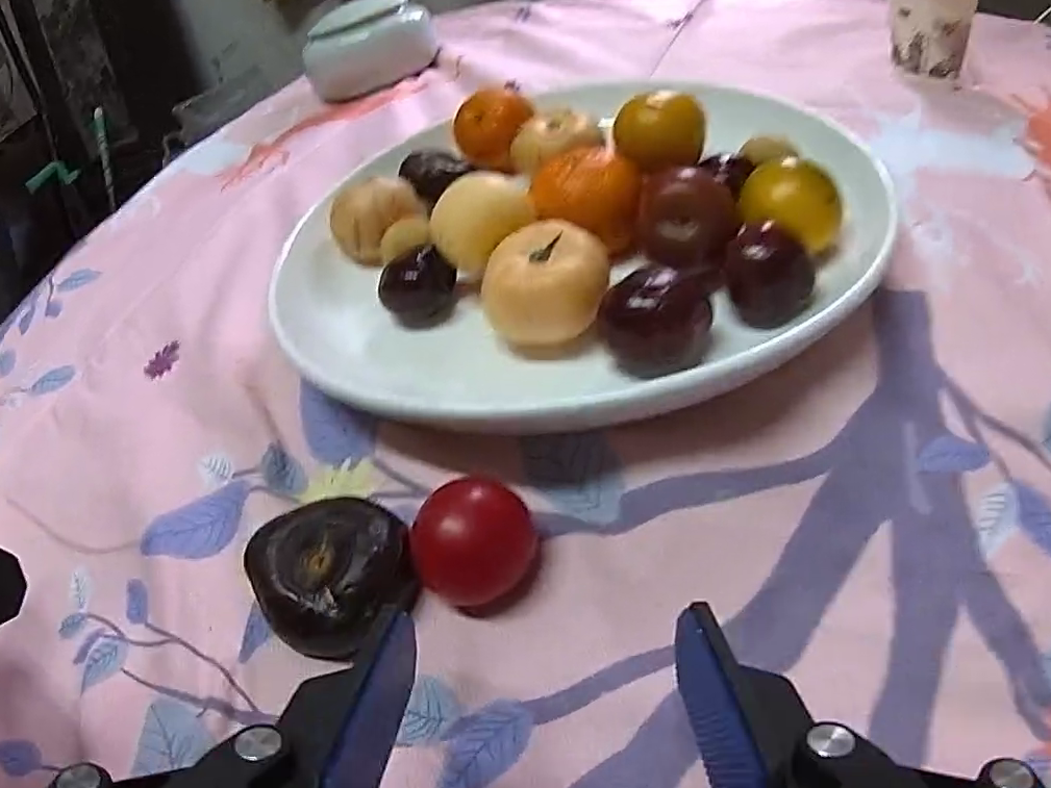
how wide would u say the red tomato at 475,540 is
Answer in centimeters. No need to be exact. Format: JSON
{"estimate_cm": 3}
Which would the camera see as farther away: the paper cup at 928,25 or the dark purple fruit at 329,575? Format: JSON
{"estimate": "paper cup"}
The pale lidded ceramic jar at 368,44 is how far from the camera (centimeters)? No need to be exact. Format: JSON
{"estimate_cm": 49}
